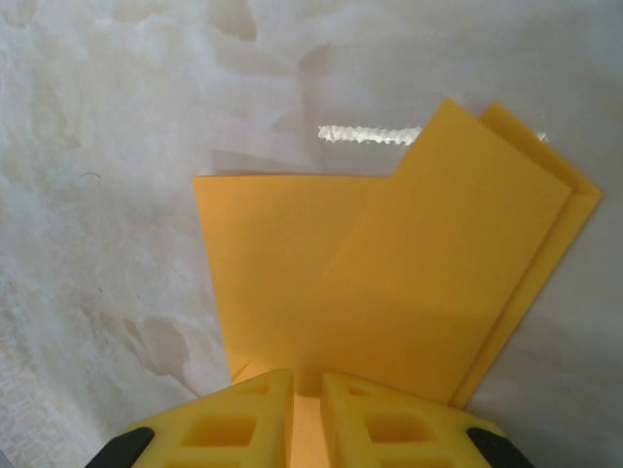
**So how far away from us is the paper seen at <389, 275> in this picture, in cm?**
~7.1 centimeters.

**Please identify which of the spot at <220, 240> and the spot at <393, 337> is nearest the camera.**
The spot at <393, 337>.

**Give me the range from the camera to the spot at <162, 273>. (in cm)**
~12.0 centimeters.

